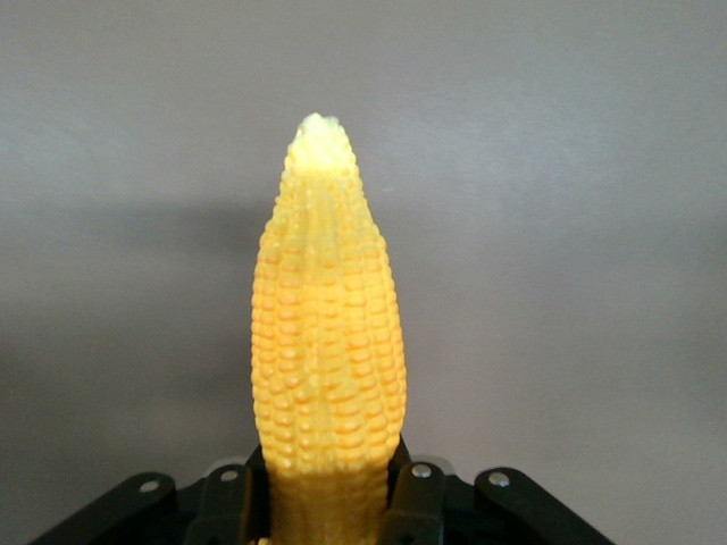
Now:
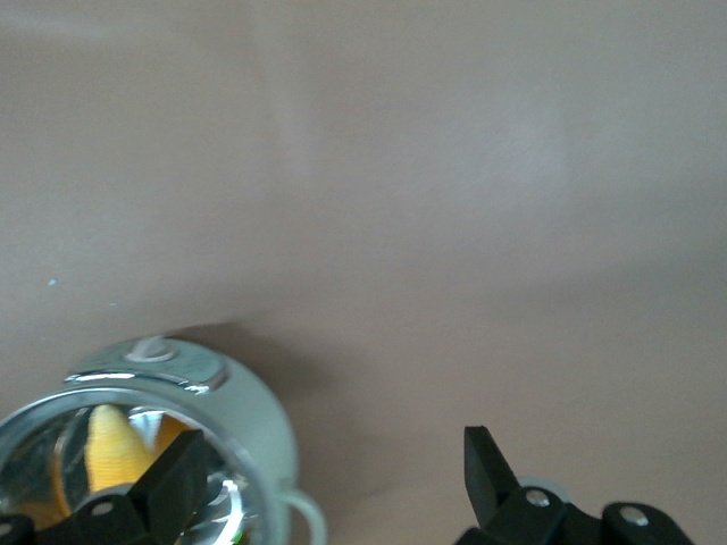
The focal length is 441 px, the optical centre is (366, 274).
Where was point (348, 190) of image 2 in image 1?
[17, 121]
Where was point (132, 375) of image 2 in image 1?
out of view
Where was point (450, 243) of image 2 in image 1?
[163, 238]
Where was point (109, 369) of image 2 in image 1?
out of view
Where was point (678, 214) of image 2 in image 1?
[524, 276]
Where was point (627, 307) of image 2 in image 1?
[416, 393]
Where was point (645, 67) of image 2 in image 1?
[523, 29]
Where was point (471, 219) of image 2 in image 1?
[200, 210]
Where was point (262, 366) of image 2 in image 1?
out of view
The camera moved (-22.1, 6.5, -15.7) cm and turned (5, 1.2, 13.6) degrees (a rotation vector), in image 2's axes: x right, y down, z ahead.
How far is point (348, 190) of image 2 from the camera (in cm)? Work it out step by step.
Match in image 1: (17, 121)
Lens distortion: small
Corrected for the turn = (17, 121) rotated by (-5, -1.2, -13.6) degrees = (-14, 247)
Shift in x = -14 − 348 = -362 px
Pixels from centre = -14 − 366 = -380 px
Depth = (focal length × move right − pixels from centre × move ahead) / shift = (441 × (-22.1) − (-380) × (-15.7)) / (-362) = (-9746.1 − 5966) / (-362) = -15712.1 / (-362) = 43.4 cm
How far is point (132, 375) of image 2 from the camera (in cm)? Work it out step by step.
Match in image 1: out of view, so can't triangulate
Depth ≈ 33.8 cm
